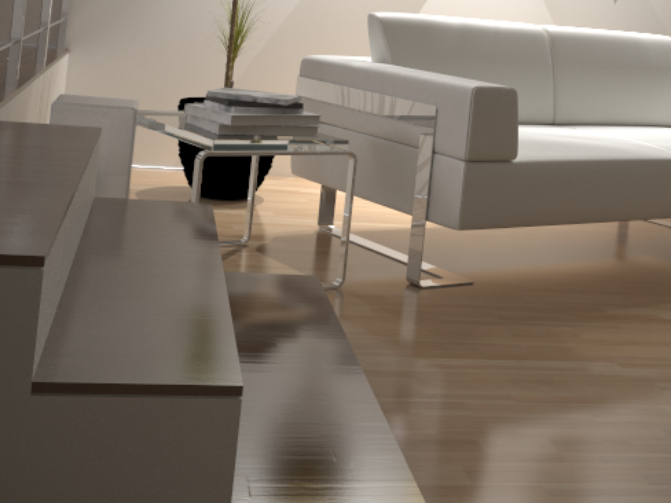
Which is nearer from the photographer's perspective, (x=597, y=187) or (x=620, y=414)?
(x=620, y=414)

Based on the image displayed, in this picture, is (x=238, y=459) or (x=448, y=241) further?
(x=448, y=241)

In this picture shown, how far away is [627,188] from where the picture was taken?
358 cm

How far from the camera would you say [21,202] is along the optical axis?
6.00 ft

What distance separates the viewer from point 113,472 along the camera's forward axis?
1.60m

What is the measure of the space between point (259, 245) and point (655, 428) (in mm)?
1625

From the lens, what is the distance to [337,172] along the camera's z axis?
3.74m

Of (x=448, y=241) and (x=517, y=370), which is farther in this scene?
(x=448, y=241)

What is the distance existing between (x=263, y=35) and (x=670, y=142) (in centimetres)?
182

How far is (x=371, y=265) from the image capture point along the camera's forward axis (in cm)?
364

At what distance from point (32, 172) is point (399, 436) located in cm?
81

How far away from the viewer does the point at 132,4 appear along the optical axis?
4.86m

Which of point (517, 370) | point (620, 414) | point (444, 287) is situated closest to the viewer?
point (620, 414)

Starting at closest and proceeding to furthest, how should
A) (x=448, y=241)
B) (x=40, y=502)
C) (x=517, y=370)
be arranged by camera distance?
(x=40, y=502)
(x=517, y=370)
(x=448, y=241)

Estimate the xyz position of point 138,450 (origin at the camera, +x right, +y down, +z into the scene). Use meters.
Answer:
(-0.24, 0.23, 1.60)

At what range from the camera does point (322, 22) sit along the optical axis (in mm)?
4974

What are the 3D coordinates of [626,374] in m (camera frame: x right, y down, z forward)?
(0.66, 0.28, 2.79)

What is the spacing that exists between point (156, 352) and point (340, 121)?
6.87 ft

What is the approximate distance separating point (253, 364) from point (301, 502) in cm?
55

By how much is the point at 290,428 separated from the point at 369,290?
147 centimetres

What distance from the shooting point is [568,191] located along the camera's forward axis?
11.3ft

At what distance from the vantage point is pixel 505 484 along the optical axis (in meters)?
2.15

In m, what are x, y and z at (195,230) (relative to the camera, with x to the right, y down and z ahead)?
(-0.27, -0.05, 2.47)
